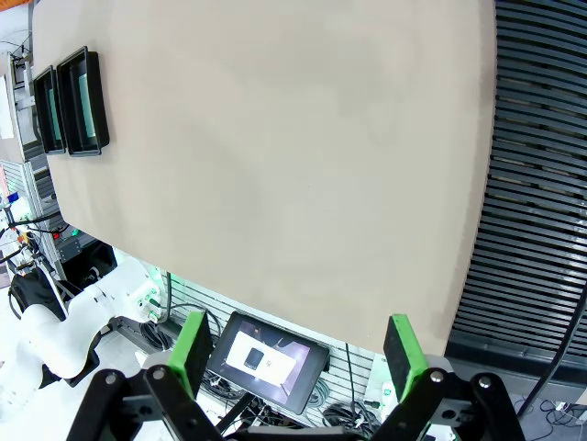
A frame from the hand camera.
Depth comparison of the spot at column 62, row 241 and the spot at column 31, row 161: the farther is the spot at column 62, row 241.
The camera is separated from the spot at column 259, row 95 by 324 millimetres.
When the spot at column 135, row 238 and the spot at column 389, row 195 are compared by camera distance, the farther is the spot at column 135, row 238.
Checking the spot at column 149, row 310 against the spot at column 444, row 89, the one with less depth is the spot at column 444, row 89.
